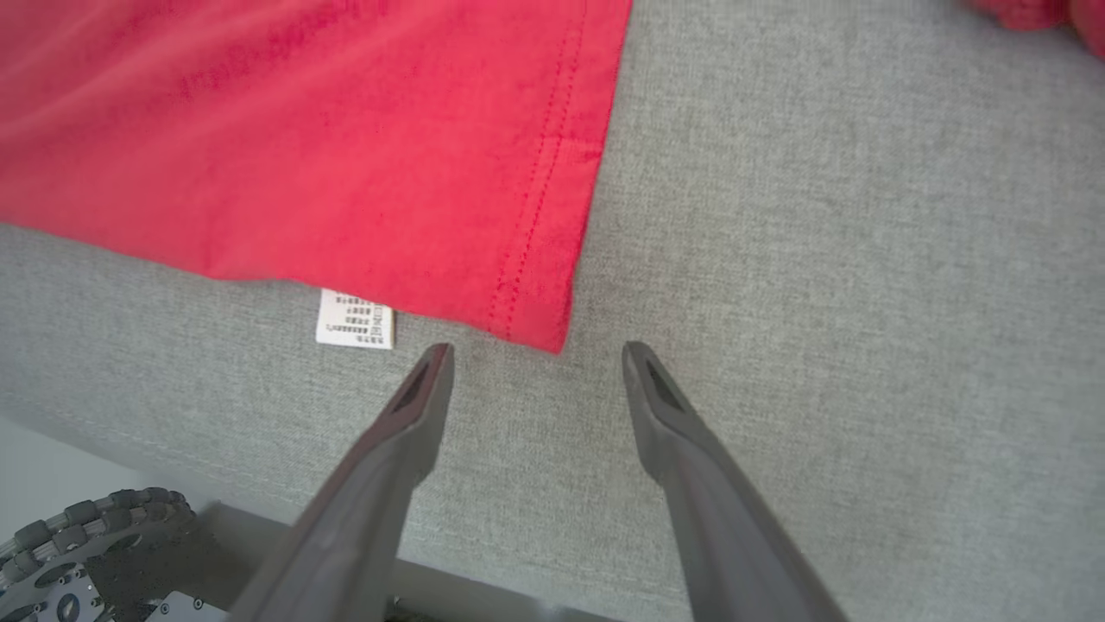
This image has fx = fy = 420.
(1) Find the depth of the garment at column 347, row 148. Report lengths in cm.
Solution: 12.4 cm.
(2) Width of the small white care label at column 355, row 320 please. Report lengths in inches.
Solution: Just about 0.6 in.
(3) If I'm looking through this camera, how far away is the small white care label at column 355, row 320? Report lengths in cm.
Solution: 12.2 cm or so.
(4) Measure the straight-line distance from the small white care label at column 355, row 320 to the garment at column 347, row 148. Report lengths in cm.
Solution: Just about 5.1 cm.
